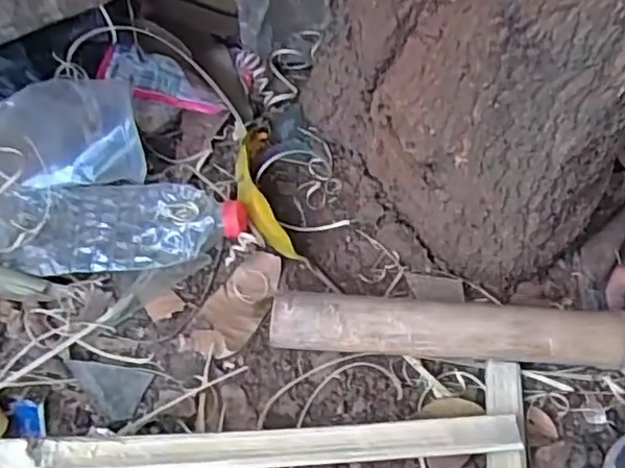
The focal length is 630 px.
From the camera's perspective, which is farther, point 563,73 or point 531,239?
point 531,239

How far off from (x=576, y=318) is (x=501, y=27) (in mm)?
242

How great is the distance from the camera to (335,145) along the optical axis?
60.3cm

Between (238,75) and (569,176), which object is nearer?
(569,176)

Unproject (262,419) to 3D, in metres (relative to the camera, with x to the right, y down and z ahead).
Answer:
(-0.038, 0.142, 0.485)

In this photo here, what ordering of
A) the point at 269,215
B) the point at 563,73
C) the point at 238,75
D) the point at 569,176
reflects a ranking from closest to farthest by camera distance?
1. the point at 563,73
2. the point at 569,176
3. the point at 269,215
4. the point at 238,75

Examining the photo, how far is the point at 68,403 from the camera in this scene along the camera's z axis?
1.613 ft

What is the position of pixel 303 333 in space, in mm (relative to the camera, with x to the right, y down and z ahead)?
(-7, 74, 474)

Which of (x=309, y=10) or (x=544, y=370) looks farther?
(x=309, y=10)

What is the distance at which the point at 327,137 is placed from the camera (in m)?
0.607

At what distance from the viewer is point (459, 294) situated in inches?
20.66

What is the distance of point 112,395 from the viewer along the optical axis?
49.7 centimetres

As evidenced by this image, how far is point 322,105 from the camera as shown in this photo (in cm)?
59.7

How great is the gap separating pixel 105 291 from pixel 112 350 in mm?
52

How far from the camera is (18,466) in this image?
430 mm

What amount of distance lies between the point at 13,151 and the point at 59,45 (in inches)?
4.88

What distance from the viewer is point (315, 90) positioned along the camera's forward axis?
24.02 inches

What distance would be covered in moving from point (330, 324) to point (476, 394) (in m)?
0.133

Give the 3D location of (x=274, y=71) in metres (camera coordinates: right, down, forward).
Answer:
(-0.038, -0.168, 0.652)

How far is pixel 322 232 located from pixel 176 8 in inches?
11.96

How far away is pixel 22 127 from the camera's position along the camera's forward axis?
58.4cm

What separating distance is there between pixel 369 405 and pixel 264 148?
26.2 centimetres

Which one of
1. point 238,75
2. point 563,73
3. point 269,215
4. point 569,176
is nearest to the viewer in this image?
point 563,73
